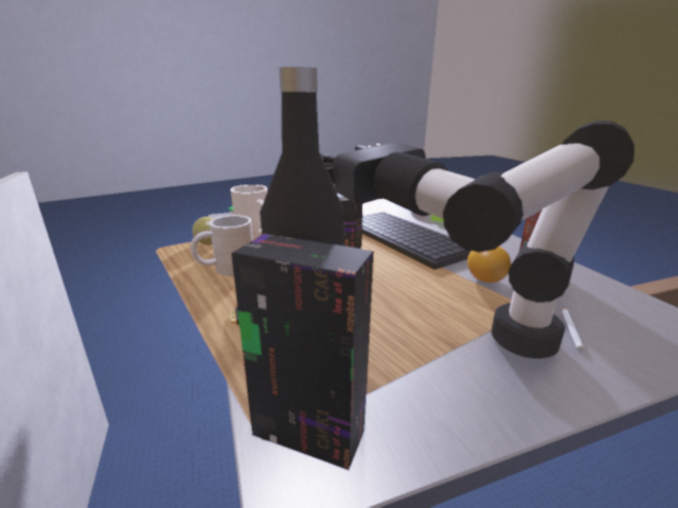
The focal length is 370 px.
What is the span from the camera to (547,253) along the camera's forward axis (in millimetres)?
387

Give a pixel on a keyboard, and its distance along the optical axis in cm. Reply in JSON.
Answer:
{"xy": [413, 240], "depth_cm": 73.6}

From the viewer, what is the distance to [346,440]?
0.941 feet

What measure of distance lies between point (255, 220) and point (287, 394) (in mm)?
496

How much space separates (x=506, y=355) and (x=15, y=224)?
0.889 m

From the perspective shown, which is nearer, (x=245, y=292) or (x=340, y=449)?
(x=245, y=292)

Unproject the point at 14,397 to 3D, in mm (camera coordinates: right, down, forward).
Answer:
(-561, 248, 635)

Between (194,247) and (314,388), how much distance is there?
39.6cm

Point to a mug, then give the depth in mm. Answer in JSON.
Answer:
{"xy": [224, 241], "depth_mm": 597}

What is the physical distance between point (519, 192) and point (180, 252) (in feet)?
2.001

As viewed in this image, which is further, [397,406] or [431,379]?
[431,379]

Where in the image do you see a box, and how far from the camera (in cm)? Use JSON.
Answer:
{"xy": [305, 343], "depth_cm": 26.5}

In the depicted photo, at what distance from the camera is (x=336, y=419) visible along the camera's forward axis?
28.2 centimetres

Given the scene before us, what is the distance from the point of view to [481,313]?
0.521 metres

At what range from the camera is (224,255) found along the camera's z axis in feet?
1.992

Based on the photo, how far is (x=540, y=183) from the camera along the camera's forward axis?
0.322 metres

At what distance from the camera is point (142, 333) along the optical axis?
1.490 m

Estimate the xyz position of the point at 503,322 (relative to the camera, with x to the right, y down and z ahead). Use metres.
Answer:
(0.198, 0.082, 0.442)

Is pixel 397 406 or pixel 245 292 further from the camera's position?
pixel 397 406

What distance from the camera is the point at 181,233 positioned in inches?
101.33
